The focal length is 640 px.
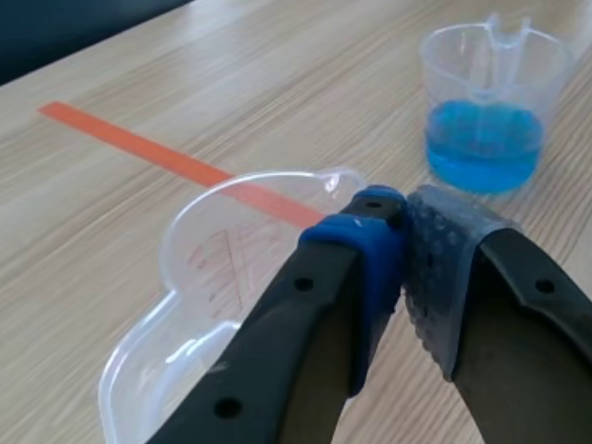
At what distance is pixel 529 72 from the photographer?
42.3 cm

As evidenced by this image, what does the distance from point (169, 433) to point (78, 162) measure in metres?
0.436

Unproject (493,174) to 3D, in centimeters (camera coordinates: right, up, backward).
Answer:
(12.7, 3.1, -40.1)

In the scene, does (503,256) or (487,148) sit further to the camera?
(487,148)

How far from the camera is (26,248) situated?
39.3 cm

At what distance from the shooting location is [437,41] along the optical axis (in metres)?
0.406

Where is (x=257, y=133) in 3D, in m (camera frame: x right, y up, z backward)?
(-0.029, 0.067, -0.489)

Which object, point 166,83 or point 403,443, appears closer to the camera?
point 403,443

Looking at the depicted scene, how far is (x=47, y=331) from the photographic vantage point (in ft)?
1.116

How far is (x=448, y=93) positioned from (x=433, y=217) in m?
0.288

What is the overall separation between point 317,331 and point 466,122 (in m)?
0.327

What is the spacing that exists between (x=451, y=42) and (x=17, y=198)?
30.4 cm

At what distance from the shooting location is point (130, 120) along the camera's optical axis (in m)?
0.510

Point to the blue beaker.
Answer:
(490, 109)

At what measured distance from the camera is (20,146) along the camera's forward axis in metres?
0.484

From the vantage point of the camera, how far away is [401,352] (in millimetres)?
318

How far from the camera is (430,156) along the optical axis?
1.371 feet

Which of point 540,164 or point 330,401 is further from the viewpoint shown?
point 540,164
